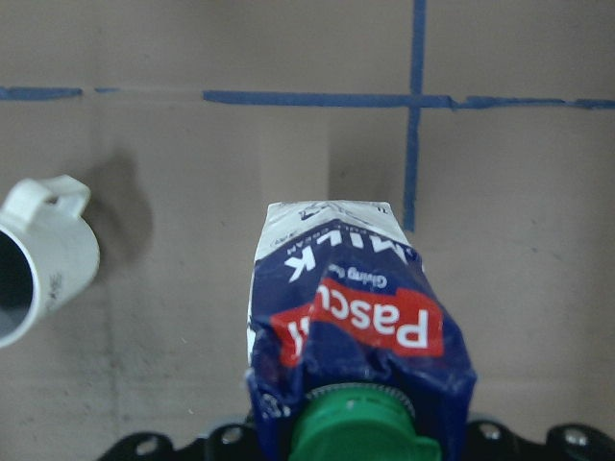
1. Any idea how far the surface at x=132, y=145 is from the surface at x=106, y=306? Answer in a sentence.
The distance of the surface at x=132, y=145 from the surface at x=106, y=306 is about 135 millimetres.
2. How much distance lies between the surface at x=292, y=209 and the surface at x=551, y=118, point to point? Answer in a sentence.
The direct distance between the surface at x=292, y=209 and the surface at x=551, y=118 works out to 258 millimetres.
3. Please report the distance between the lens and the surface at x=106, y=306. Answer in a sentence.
The camera is separated from the surface at x=106, y=306 by 370 millimetres.
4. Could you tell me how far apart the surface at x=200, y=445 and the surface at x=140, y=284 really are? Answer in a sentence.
The estimated distance from the surface at x=140, y=284 to the surface at x=200, y=445 is 284 millimetres.
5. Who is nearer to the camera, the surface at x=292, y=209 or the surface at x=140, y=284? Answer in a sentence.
Between the surface at x=140, y=284 and the surface at x=292, y=209, the nearer to the camera turns out to be the surface at x=292, y=209.
